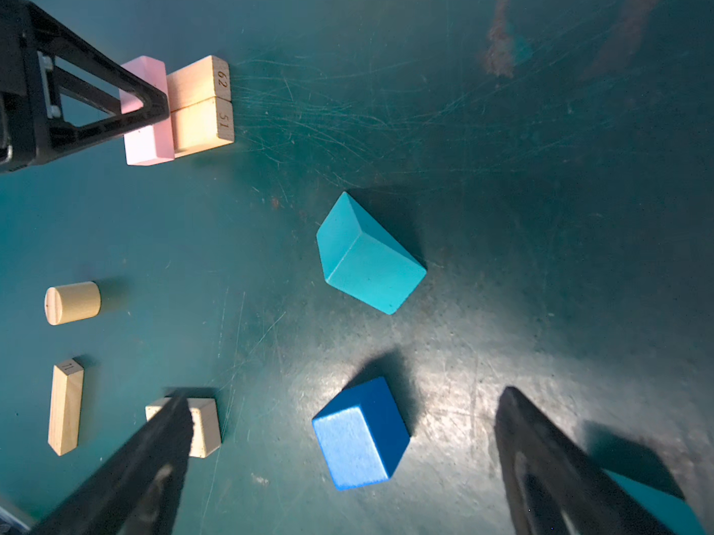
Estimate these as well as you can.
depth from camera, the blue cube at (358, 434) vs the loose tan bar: closer
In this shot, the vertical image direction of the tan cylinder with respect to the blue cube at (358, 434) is up.
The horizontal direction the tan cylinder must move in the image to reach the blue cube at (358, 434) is right.
